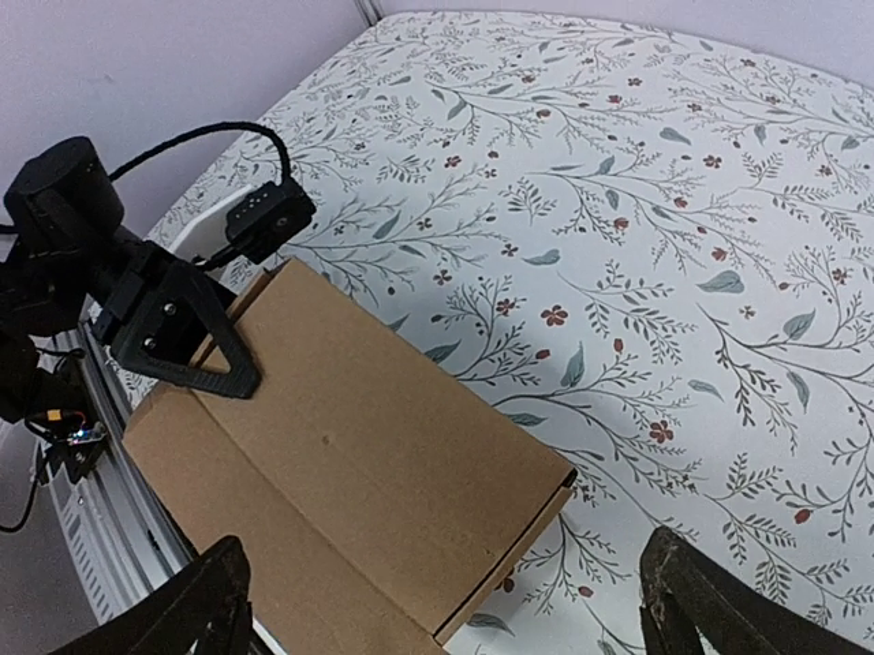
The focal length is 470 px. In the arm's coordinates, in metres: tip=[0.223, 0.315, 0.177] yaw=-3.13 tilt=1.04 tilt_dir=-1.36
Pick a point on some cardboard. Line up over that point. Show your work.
Cardboard: pixel (380, 497)
Where the gripper would land: (540, 575)
Gap right in the picture ≈ -0.053 m
Gap up in the picture ≈ 0.034 m
Picture right, in the arm's axes = (cos(yaw), sin(yaw)) = (cos(-3.13), sin(-3.13)) = (-1.000, -0.012)
Picture up, in the arm's axes = (-sin(yaw), cos(yaw)) = (0.012, -1.000)
Move = gap right × picture right + gap up × picture up = -0.053 × (-1.000, -0.012) + 0.034 × (0.012, -1.000) = (0.053, -0.033) m
Goal = tip + move = (0.223, 0.315) + (0.053, -0.033) = (0.276, 0.282) m
Length of the move = √(0.053² + (-0.033)²) = 0.062 m
Lined up already (within 0.02 m)? 0.062 ≥ 0.02, so no
